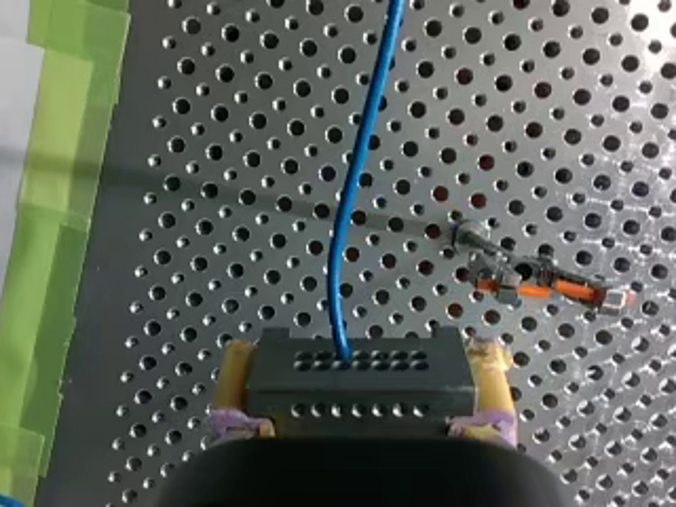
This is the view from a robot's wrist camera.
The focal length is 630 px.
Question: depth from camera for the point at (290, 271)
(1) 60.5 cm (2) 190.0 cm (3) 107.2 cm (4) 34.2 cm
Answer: (4) 34.2 cm

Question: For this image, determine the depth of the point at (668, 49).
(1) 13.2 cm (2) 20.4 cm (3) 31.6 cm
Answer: (3) 31.6 cm

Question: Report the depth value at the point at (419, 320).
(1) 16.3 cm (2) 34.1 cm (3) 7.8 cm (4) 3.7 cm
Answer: (2) 34.1 cm

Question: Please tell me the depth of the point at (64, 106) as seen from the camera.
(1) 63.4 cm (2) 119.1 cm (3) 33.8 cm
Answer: (3) 33.8 cm

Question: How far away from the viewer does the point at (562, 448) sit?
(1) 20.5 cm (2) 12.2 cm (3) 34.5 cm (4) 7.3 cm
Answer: (3) 34.5 cm

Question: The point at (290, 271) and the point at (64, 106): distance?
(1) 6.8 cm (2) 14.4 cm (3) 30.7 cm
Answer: (2) 14.4 cm

